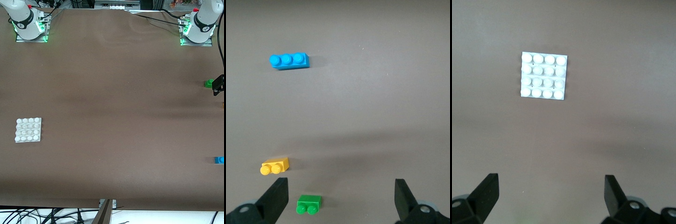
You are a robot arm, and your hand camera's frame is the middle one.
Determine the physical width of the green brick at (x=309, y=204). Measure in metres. roughly 0.067 meters
